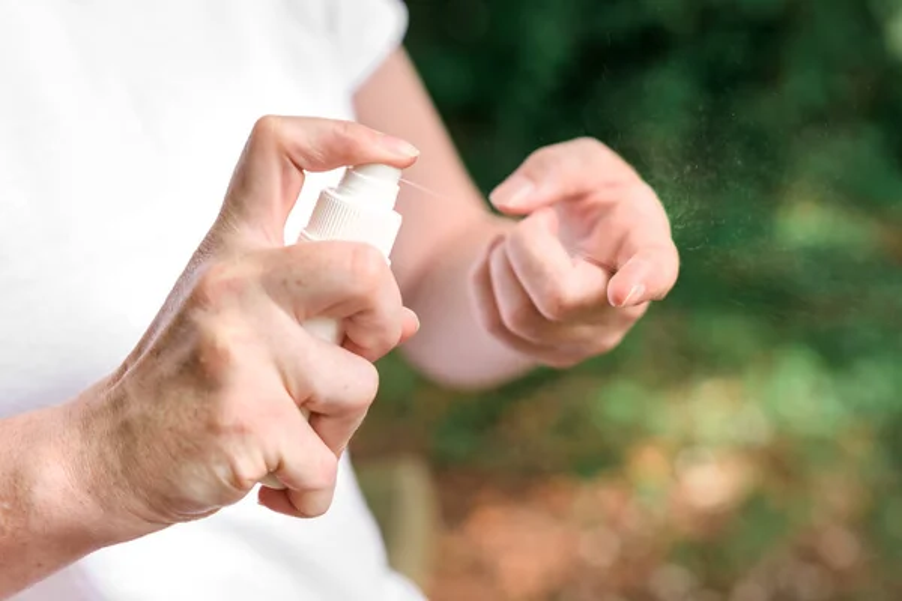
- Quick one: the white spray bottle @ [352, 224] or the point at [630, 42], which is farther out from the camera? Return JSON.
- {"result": "point at [630, 42]"}
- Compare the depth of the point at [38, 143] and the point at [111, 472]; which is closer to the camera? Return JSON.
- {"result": "point at [111, 472]"}
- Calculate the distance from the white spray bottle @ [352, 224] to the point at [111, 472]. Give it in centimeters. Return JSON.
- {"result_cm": 11.2}
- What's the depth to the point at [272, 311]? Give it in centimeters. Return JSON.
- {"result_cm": 49.2}
